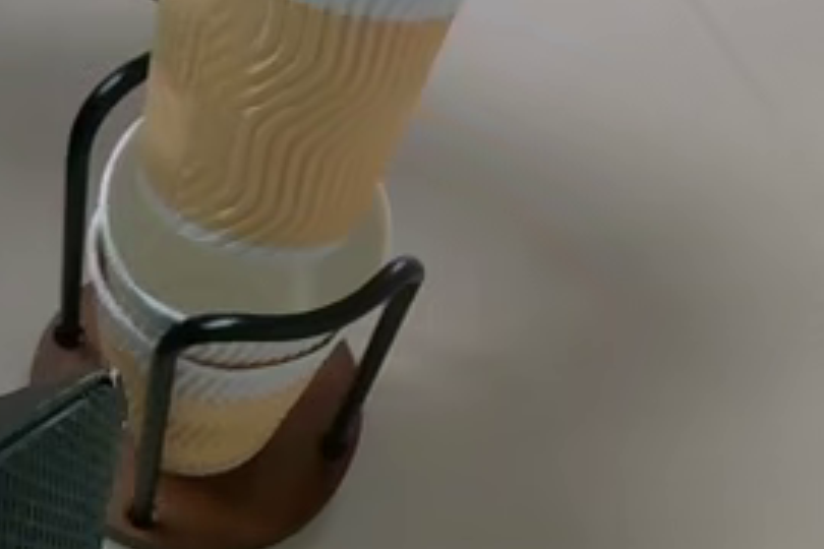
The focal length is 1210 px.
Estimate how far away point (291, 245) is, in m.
0.27
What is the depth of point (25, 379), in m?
0.37
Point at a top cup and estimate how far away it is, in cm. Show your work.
Position in the image: (309, 1)
Edge pixels: (160, 12), (439, 47)
Size in pixels = √((439 - 160)² + (47 - 12)²) = 281 px
True size ≈ 5.7 cm
Distance = focal length × true size / size in pixels = 1210 × 5.7 / 281 = 24.5 cm
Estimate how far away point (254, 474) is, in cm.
36.3
